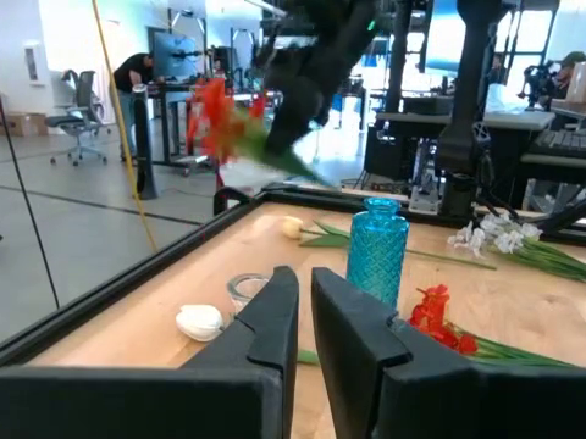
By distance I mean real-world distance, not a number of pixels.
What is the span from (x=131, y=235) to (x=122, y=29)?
356.3 cm

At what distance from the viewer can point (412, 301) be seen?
46.3 centimetres

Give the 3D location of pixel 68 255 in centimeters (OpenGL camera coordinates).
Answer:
(-142.8, -22.9, -241.9)

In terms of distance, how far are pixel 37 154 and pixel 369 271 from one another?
18.799 feet

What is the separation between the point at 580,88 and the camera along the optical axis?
198.2 cm

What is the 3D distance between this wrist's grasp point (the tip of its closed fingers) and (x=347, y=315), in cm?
3.4

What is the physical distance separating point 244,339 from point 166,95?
177.16 inches

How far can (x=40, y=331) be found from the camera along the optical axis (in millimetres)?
344

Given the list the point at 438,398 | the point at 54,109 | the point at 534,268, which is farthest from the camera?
the point at 54,109

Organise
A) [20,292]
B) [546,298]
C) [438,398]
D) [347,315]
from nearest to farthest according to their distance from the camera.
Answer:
[438,398]
[347,315]
[546,298]
[20,292]

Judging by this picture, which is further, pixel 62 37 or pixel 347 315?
pixel 62 37

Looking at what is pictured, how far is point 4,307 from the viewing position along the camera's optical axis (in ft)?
6.18

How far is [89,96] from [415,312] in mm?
5861

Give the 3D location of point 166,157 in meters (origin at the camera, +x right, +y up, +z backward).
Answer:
(-1.417, 0.689, -4.347)

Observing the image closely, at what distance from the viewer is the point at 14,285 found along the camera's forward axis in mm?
2066

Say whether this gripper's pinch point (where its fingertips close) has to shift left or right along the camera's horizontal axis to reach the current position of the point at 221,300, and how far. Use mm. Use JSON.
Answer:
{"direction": "left", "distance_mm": 84}

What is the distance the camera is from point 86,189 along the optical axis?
3718 mm

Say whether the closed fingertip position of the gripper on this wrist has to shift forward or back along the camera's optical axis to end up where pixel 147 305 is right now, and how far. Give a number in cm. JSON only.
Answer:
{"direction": "forward", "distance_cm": 31.4}

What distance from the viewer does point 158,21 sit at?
5030 millimetres

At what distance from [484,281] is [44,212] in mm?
3429

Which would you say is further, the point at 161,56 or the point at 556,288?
the point at 161,56

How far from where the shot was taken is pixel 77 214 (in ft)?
10.15

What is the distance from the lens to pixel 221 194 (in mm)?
763

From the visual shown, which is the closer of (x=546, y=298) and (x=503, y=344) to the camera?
(x=503, y=344)

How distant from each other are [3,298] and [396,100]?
211.2cm

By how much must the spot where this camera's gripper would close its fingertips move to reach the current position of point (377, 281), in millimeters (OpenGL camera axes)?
(79, -40, -280)

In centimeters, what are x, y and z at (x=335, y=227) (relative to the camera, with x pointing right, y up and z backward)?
(7.1, -1.4, -68.5)
